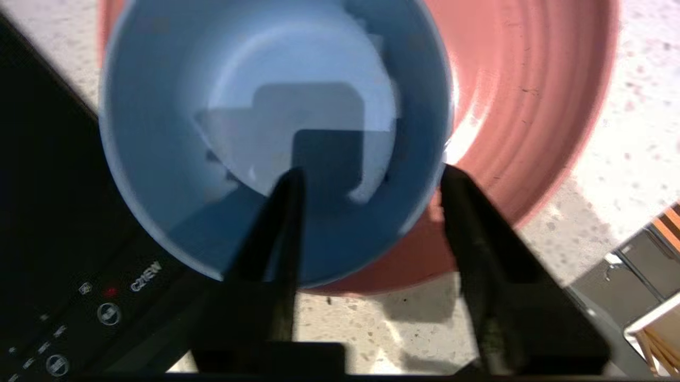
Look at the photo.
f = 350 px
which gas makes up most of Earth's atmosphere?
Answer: Nitrogen
Which is further into the scene, the surface at (36, 280) or the surface at (485, 126)? Reply in plain English.
Answer: I think the surface at (36, 280).
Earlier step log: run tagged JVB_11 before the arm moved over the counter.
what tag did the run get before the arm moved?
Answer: JVB_11
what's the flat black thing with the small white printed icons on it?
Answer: It looks like a portable cooktop with a touch control panel.
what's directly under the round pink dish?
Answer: A pale speckled countertop
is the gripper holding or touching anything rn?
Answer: Looks like the rim of the blue bowl
Which of the pink plate at (530, 105) and the black hob at (53, 212) is the camera farther from? Reply in plain English.
Answer: I think the black hob.
I'd like the distance from the camera to the blue bowl at (265, 132). Reply in plain English.
Answer: Around 16.1 cm.
